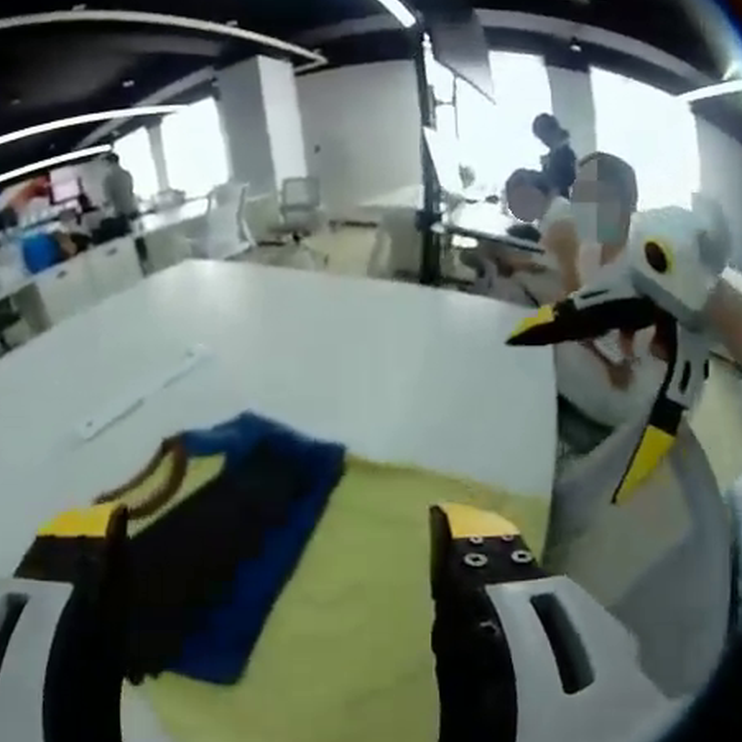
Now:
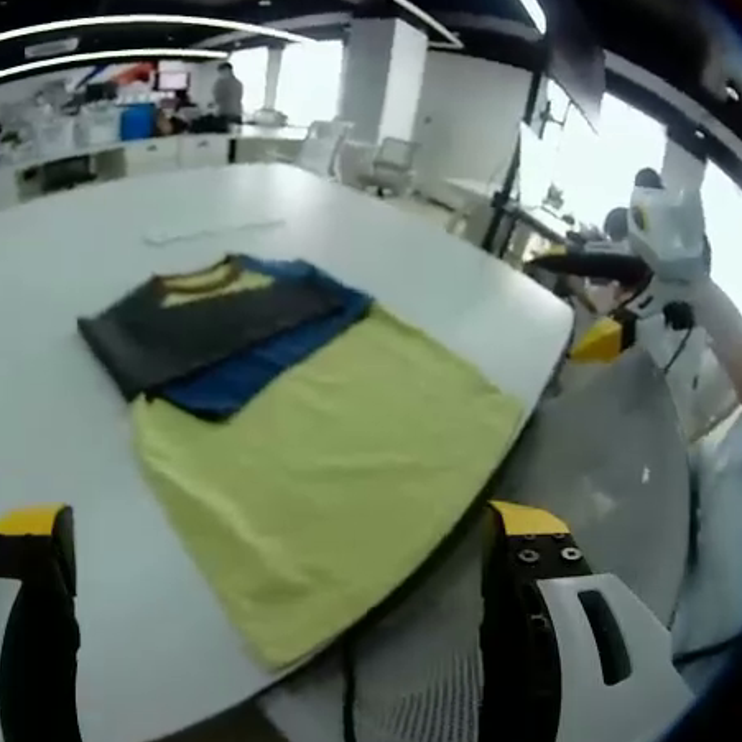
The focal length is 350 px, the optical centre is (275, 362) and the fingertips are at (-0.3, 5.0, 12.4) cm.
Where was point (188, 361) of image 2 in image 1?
[176, 615]
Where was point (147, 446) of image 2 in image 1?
[175, 723]
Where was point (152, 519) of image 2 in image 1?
out of view
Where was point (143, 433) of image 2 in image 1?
[165, 710]
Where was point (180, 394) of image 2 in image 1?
[183, 661]
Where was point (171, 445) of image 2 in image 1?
[196, 714]
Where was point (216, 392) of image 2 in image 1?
[217, 650]
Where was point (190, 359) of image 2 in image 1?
[174, 617]
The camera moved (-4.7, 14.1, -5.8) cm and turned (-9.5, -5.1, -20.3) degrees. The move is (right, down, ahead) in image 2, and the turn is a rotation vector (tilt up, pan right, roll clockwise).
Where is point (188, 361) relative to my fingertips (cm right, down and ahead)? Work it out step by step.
In image 1: (176, 615)
Lens distortion: too large to triangulate
Depth by eye ≈ 33.0 cm
Right of the camera ≈ -8.4 cm
Down from the camera ≈ -0.1 cm
Offset = (right, down, depth) − fingertips = (-8.4, -0.1, 33.0) − (-0.3, 5.0, 12.4) = (-8.1, -5.1, 20.6) cm
Between the fingers? no
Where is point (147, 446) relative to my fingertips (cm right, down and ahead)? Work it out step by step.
In image 1: (175, 723)
Lens distortion: too large to triangulate
Depth by eye ≈ 25.0 cm
Right of the camera ≈ -9.8 cm
Down from the camera ≈ 6.4 cm
Offset = (right, down, depth) − fingertips = (-9.8, 6.4, 25.0) − (-0.3, 5.0, 12.4) = (-9.5, 1.4, 12.6) cm
Between the fingers? no
